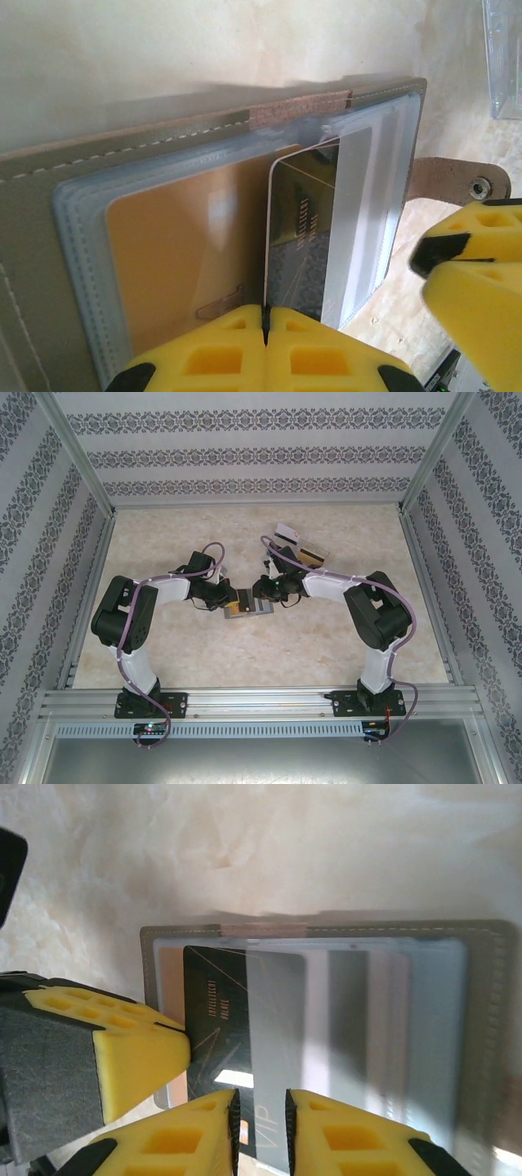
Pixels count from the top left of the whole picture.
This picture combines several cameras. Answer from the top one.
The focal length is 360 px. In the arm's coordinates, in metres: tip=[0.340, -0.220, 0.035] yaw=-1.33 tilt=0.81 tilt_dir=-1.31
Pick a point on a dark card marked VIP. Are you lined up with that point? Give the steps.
Dark card marked VIP: pixel (297, 238)
Going straight down, the gripper lands at: (242, 308)
Error right in the image ≈ 0.016 m
Error up in the image ≈ 0.019 m
Image right, in the arm's axes = (cos(yaw), sin(yaw)) = (cos(-1.33), sin(-1.33)) = (0.238, -0.971)
Image up, in the arm's axes = (-sin(yaw), cos(yaw)) = (0.971, 0.238)
Move = error right × image right + error up × image up = 0.016 × (0.238, -0.971) + 0.019 × (0.971, 0.238) = (0.022, -0.011) m
New position = tip + move = (0.340, -0.220) + (0.022, -0.011) = (0.362, -0.231) m
Distance to move = √(0.022² + (-0.011)²) = 0.025 m
Lined up (within 0.02 m)? 0.025 ≥ 0.02, so no
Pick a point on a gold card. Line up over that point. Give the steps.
Gold card: pixel (177, 247)
Going straight down, the gripper lands at: (242, 308)
Error right in the image ≈ -0.017 m
Error up in the image ≈ 0.028 m
Image right, in the arm's axes = (cos(yaw), sin(yaw)) = (cos(-1.33), sin(-1.33)) = (0.238, -0.971)
Image up, in the arm's axes = (-sin(yaw), cos(yaw)) = (0.971, 0.238)
Move = error right × image right + error up × image up = -0.017 × (0.238, -0.971) + 0.028 × (0.971, 0.238) = (0.023, 0.023) m
New position = tip + move = (0.340, -0.220) + (0.023, 0.023) = (0.363, -0.197) m
Distance to move = √(0.023² + 0.023²) = 0.033 m
Lined up already (within 0.02 m)? 0.033 ≥ 0.02, so no
